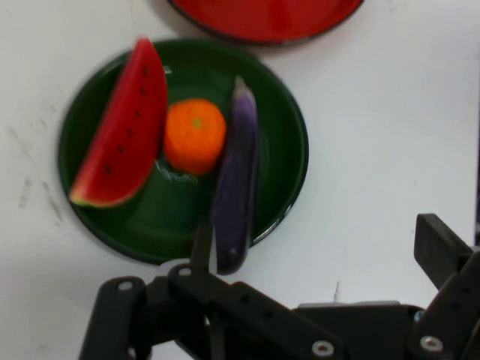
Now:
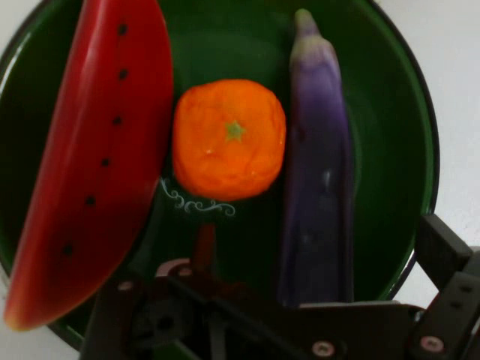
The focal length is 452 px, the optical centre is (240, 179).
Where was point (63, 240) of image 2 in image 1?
[106, 162]
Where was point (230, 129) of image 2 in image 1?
[194, 122]
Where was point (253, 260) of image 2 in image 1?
[205, 210]
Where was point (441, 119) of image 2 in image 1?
[317, 140]
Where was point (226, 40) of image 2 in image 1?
[198, 91]
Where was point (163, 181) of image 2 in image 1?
[156, 161]
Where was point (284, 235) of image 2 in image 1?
[219, 176]
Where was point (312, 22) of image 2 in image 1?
[243, 82]
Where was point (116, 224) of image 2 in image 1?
[130, 170]
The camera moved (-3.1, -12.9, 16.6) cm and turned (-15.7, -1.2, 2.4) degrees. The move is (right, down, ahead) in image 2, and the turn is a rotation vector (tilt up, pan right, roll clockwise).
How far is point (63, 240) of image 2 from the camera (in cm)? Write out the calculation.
Same point in image 1: (106, 162)
Lens distortion: small
Without the rotation = (106, 162) rotated by (15.7, 1.2, -2.4) degrees = (107, 40)
Parallax in y = 40 − 240 = -200 px
Pixels from centre = 40 − 179 = -139 px
Depth = (focal length × move down − pixels from centre × move ahead) ÷ parallax = (452 × (-12.9) − (-139) × 16.6) ÷ (-200) = (-5830.8 − (-2307.4)) ÷ (-200) = -3523.4 ÷ (-200) = 17.6 cm
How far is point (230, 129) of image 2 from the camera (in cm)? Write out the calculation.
Same point in image 1: (194, 122)
Lens distortion: small
Without the rotation = (194, 122) rotated by (15.7, 1.2, -2.4) degrees = (195, -10)
Parallax in y = -10 − 129 = -139 px
Pixels from centre = -10 − 179 = -189 px
Depth = (focal length × move down − pixels from centre × move ahead) ÷ parallax = (452 × (-12.9) − (-189) × 16.6) ÷ (-139) = (-5830.8 − (-3137.4)) ÷ (-139) = -2693.4 ÷ (-139) = 19.4 cm
